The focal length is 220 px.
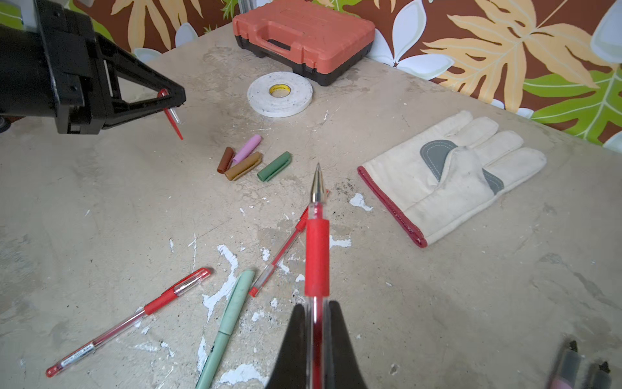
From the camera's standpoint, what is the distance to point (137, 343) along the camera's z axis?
8.23 inches

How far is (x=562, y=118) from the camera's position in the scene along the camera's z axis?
0.382 m

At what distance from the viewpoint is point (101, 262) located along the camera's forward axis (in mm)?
250

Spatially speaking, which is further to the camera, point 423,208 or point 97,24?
point 97,24

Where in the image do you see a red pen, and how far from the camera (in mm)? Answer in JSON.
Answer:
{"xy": [316, 256], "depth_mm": 88}

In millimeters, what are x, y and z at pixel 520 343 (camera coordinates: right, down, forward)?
(200, 133, 207)

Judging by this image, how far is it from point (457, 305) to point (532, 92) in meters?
0.400

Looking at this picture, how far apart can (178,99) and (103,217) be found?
18.1 cm

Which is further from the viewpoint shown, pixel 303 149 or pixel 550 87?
pixel 550 87

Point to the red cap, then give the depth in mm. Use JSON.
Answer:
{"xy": [164, 93], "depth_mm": 229}

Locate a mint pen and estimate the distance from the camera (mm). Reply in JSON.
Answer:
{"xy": [228, 316], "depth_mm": 211}

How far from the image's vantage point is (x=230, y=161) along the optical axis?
1.060 ft

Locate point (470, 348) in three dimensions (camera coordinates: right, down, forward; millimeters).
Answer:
(151, 137, 205)

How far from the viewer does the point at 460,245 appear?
25.9 centimetres

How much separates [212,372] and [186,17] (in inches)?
27.65

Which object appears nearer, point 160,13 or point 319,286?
point 319,286

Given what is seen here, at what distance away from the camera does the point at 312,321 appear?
0.081 meters

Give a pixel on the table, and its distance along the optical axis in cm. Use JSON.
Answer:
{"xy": [454, 303], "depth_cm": 22.6}

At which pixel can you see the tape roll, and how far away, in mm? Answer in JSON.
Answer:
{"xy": [279, 94], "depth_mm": 413}

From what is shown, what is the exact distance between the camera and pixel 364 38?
44.4 cm

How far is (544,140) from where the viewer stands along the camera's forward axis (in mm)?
353

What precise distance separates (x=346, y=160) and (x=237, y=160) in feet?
0.524
